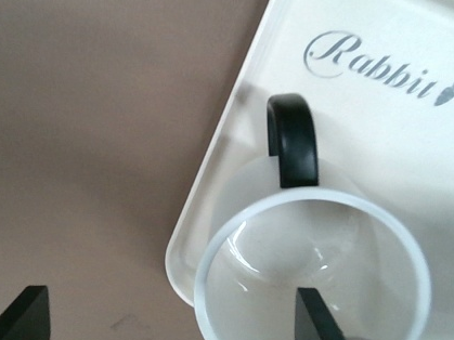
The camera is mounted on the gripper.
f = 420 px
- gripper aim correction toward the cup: right: 7cm; up: 1cm
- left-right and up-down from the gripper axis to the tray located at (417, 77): right: 13cm; up: 10cm
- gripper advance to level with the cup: 9cm
